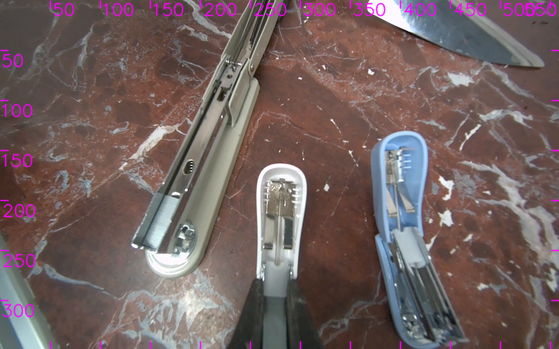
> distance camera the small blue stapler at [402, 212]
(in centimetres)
Looks like 11.9 cm.
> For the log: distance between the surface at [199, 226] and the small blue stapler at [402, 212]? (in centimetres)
About 12.7 cm, straight-line.
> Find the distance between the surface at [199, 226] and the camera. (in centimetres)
Its depth is about 12.8 cm.
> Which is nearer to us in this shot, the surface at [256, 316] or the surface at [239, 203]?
Looks like the surface at [256, 316].
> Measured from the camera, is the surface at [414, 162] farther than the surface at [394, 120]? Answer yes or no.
no
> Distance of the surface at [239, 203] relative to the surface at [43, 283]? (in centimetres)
Estimated: 13.3 cm.
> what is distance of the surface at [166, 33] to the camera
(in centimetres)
I'd say 20.1 cm.
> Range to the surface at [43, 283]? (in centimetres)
About 12.6 cm from the camera.
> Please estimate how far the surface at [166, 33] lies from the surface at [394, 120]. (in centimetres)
That's roughly 23.2 cm.
